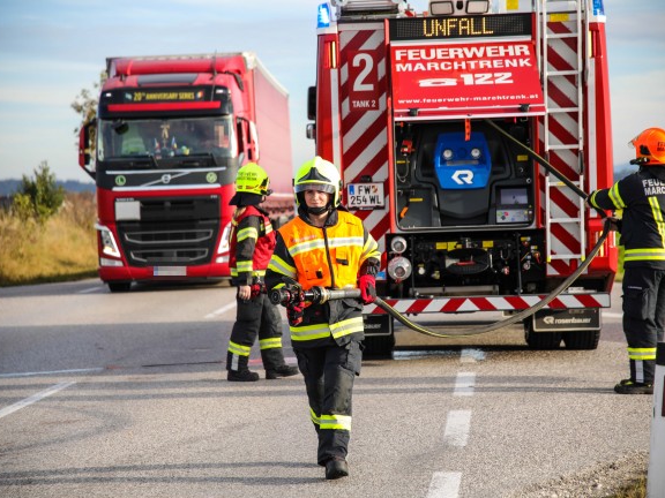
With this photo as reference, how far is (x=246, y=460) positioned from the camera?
11.9 meters

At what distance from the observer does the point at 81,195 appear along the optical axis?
253ft

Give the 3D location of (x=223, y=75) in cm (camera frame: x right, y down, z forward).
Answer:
(-194, -308, 3584)

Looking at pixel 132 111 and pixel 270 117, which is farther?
pixel 270 117

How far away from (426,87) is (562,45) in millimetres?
1339

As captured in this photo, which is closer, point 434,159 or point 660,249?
point 660,249

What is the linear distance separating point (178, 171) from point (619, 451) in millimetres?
23601

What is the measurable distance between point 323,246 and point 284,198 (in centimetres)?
3615

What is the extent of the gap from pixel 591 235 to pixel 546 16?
205 cm

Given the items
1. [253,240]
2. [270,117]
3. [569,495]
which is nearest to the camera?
[569,495]

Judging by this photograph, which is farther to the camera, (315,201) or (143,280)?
(143,280)

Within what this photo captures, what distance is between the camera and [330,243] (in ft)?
38.2

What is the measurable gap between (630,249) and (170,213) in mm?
20131

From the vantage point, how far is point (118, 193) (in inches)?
1379

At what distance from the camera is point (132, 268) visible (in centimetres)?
3544

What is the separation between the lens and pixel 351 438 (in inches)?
505

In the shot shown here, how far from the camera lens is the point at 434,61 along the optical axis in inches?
732

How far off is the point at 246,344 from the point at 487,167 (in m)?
3.16

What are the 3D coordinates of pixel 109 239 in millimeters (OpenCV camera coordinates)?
(-3939, -173, 35606)

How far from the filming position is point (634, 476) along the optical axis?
10590 mm

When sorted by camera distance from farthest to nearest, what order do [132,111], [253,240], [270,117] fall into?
[270,117] > [132,111] > [253,240]

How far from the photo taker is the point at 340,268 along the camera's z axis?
11.7 m

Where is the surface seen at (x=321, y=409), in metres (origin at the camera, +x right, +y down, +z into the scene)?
(-0.06, 0.92, 11.55)
